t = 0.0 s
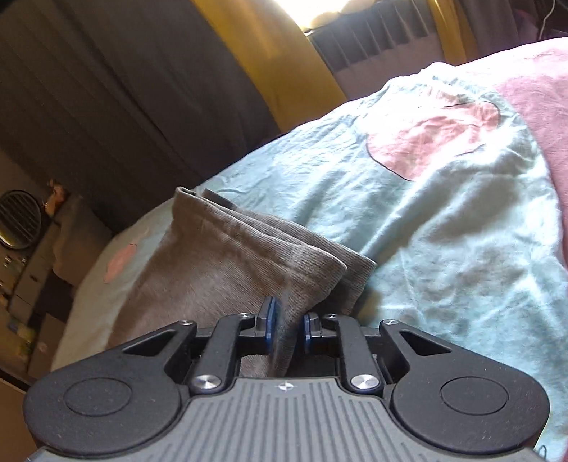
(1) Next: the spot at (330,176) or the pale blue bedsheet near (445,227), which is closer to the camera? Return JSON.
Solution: {"answer": "pale blue bedsheet near (445,227)"}
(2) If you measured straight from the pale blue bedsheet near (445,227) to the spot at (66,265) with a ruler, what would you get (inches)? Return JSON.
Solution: {"answer_in": 64.4}
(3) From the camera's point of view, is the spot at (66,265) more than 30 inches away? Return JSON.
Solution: {"answer": true}
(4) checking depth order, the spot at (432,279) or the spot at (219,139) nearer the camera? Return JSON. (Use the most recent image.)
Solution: {"answer": "spot at (432,279)"}
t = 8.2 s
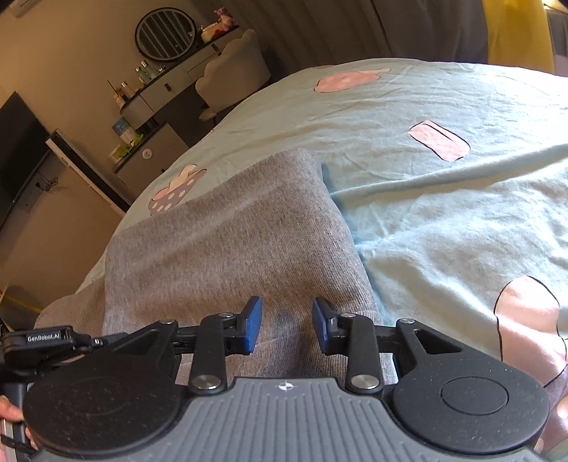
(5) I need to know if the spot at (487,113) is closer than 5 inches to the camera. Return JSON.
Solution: {"answer": false}
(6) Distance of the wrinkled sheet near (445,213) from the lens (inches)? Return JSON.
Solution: {"answer_in": 6.5}
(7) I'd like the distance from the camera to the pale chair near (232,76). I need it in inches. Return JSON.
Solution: {"answer_in": 48.5}
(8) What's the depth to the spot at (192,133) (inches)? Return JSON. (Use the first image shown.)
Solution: {"answer_in": 38.4}
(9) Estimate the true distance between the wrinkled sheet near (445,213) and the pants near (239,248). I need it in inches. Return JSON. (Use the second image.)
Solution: {"answer_in": 6.1}
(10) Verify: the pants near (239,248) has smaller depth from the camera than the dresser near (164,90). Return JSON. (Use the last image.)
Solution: {"answer": true}
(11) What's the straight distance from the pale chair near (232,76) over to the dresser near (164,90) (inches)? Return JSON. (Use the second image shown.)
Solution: {"answer_in": 16.2}
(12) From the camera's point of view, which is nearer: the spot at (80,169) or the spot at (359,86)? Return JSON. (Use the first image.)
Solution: {"answer": "spot at (359,86)"}
